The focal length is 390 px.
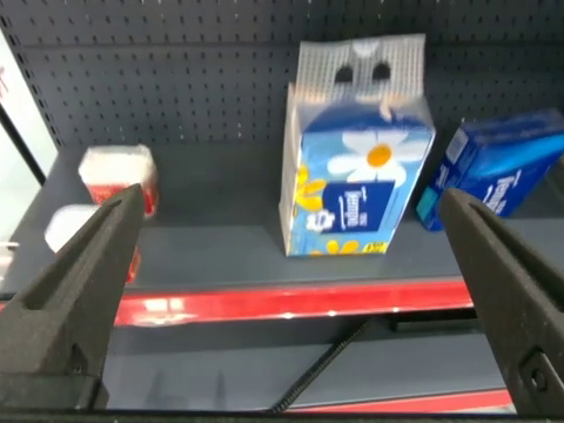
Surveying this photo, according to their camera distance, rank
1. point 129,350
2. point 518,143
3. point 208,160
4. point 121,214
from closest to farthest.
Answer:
point 121,214 → point 518,143 → point 208,160 → point 129,350

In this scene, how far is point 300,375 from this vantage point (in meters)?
0.82

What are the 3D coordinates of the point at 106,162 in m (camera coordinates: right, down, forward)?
(-0.238, -0.066, 0.506)

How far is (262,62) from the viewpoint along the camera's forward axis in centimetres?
57.8

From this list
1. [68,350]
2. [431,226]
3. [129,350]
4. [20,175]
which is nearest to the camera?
[68,350]

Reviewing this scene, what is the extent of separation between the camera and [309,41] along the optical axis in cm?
56.1

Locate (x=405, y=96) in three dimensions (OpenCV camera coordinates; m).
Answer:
(0.129, -0.120, 0.409)

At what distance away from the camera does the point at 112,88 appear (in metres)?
0.58

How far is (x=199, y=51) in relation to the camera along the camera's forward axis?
55.3 cm

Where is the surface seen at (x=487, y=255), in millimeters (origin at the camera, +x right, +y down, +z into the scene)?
(52, 11, 100)

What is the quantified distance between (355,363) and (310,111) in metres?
0.65

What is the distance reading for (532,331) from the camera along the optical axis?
81 millimetres

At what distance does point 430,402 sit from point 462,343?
0.533ft

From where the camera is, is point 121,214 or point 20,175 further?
point 20,175

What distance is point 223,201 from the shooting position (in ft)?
1.92

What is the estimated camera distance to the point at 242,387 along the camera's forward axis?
797 millimetres

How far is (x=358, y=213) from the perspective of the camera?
46.2 cm

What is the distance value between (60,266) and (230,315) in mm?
430

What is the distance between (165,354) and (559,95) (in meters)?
0.90

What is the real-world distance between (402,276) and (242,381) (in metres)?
0.47

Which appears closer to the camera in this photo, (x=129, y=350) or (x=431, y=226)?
(x=431, y=226)

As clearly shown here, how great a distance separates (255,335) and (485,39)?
0.71m

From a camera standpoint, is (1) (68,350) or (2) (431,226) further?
(2) (431,226)
